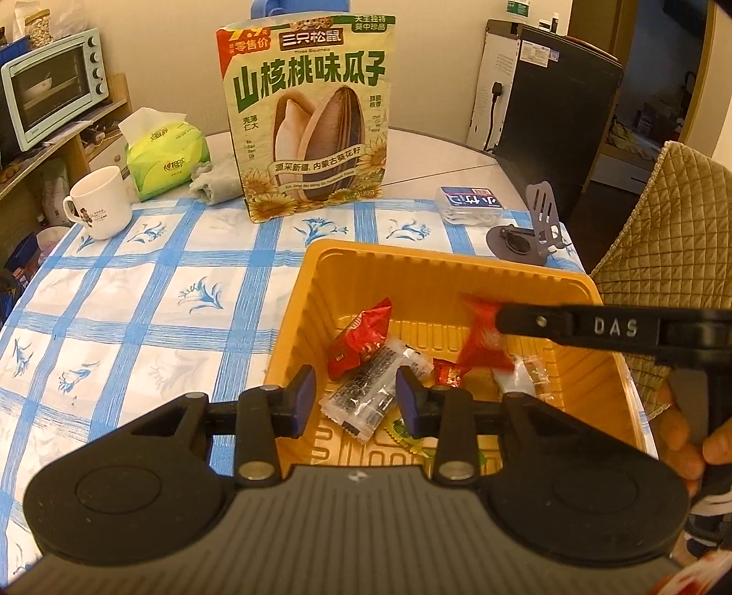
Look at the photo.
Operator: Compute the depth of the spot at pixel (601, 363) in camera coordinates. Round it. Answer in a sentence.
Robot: The spot at pixel (601, 363) is at a depth of 23 centimetres.
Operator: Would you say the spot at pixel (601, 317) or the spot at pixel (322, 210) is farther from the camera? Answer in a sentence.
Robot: Comparing how far the spot at pixel (601, 317) and the spot at pixel (322, 210) are from the camera, the farther is the spot at pixel (322, 210).
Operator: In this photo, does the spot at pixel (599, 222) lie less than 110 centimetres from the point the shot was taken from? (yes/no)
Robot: No
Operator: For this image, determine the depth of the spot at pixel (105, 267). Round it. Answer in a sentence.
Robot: The depth of the spot at pixel (105, 267) is 35 centimetres.
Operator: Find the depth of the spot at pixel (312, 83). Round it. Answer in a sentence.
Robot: The camera is separated from the spot at pixel (312, 83) by 32 centimetres.
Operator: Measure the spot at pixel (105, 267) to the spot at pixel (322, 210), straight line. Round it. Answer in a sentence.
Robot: From the spot at pixel (105, 267) to the spot at pixel (322, 210) it is 30 centimetres.
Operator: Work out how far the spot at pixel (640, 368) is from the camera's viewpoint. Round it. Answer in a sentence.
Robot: The z-distance from the camera to the spot at pixel (640, 368) is 56 centimetres.
